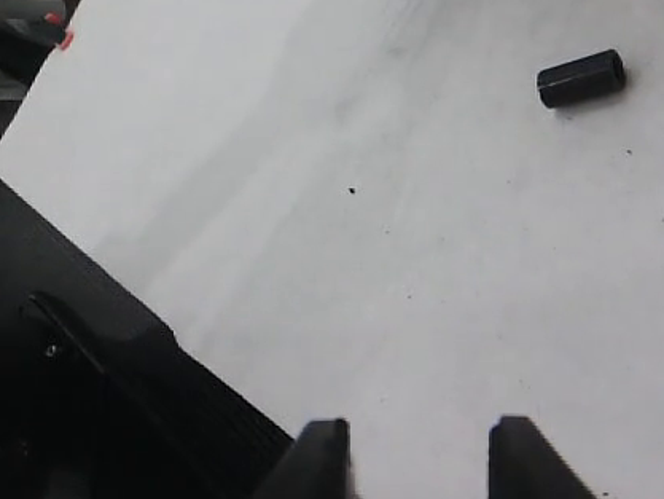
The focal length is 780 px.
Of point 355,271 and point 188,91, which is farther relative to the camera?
point 188,91

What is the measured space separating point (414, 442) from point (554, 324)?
0.079 metres

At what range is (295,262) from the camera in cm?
41.6

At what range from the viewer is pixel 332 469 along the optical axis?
4.00 inches

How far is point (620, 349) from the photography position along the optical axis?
283 millimetres

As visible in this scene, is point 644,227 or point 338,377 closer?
point 644,227

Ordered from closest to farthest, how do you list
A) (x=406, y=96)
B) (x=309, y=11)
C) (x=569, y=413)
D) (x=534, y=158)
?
(x=569, y=413) < (x=534, y=158) < (x=406, y=96) < (x=309, y=11)

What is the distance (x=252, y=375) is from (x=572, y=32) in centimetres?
23.0

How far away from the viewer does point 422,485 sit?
0.320m

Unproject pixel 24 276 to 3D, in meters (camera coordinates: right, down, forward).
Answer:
(-0.221, 0.019, 0.602)

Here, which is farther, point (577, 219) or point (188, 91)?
point (188, 91)

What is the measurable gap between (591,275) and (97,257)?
356 millimetres

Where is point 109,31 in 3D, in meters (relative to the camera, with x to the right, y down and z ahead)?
(-0.177, -0.176, 0.654)

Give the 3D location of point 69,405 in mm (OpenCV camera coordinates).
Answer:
(-154, 92, 491)

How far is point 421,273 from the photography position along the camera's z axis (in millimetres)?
358

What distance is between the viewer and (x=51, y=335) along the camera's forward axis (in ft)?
1.699

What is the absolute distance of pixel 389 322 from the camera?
0.361 meters

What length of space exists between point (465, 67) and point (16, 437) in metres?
0.337

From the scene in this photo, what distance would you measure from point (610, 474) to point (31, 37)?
119.9 cm

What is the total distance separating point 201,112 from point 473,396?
0.962 feet

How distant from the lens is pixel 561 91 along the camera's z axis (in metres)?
0.322

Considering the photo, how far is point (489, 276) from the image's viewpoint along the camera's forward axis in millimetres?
332

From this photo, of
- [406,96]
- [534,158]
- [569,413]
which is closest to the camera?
[569,413]
